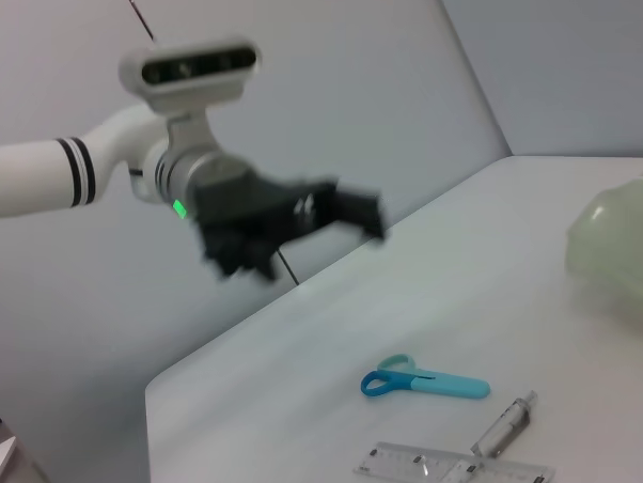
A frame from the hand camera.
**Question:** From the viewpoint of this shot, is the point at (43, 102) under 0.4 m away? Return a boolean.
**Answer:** false

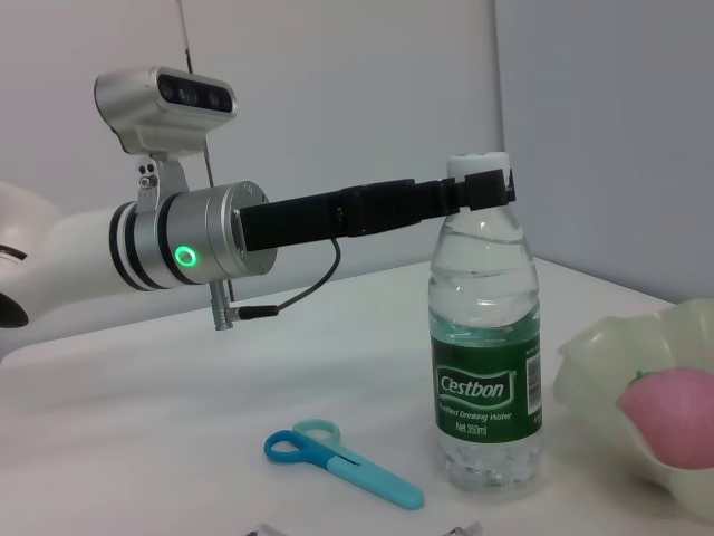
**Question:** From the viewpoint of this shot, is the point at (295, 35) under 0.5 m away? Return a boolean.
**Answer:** false

